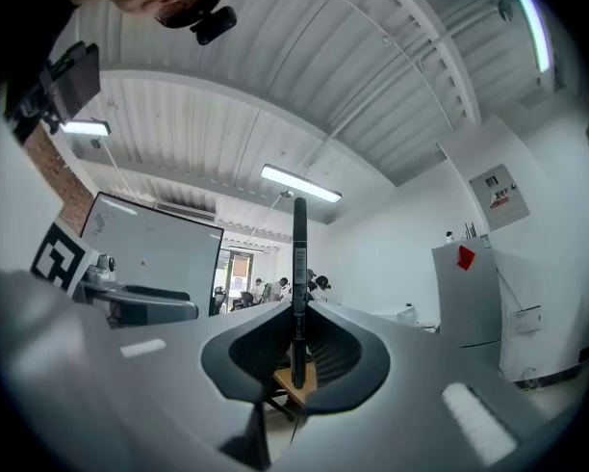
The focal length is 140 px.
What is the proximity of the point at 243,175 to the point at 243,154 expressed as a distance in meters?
0.417

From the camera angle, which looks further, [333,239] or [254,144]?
[333,239]

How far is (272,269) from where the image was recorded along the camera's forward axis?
5.202 metres

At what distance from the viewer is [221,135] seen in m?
1.431

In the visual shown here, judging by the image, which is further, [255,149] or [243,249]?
[243,249]

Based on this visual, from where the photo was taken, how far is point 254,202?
8.166 feet

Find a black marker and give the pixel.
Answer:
[299,286]

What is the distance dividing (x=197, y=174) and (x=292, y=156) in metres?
1.588

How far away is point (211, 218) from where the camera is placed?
2.937 metres

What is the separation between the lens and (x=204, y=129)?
4.359 ft

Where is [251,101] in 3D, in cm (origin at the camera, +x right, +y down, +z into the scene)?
(-37.5, -114.1, 94.8)

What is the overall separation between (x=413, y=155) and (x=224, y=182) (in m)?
2.878

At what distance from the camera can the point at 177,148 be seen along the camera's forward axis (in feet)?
5.012

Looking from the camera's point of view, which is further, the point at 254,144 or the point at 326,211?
the point at 326,211

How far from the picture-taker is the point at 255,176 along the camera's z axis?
211.5 cm

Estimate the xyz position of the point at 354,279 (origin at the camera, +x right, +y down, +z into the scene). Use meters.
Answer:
(0.973, 0.717, 2.211)

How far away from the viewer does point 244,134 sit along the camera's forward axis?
4.727 ft

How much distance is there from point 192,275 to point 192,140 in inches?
66.46
